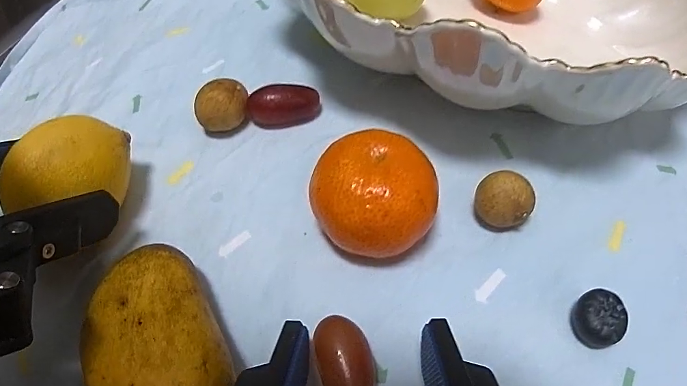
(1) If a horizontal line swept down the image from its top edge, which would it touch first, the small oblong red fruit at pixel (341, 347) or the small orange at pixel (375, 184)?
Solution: The small orange
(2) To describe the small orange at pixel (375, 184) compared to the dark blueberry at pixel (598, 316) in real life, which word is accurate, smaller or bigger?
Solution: Bigger
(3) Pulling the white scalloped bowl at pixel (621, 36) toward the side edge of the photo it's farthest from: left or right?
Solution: Left
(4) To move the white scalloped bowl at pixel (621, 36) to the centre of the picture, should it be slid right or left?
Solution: Left
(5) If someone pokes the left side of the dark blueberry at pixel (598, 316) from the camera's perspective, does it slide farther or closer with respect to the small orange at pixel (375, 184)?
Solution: Farther
